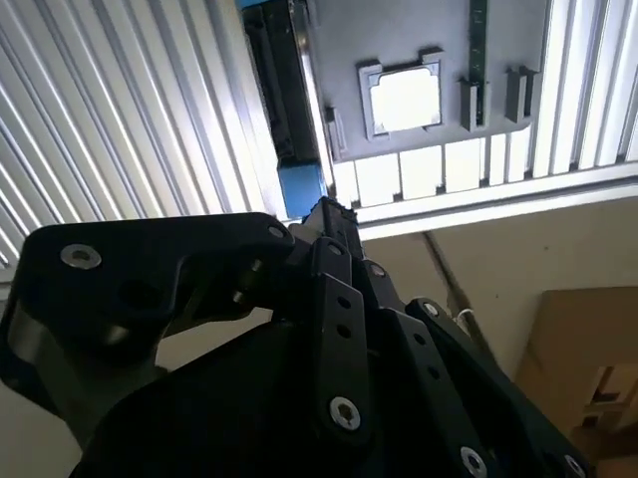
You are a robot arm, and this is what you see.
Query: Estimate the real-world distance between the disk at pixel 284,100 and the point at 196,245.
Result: 9.9 cm
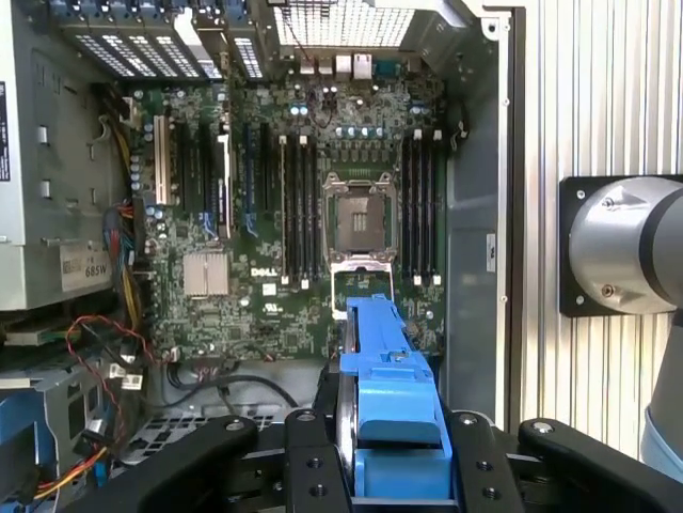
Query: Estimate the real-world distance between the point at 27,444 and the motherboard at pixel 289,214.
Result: 32.1 cm
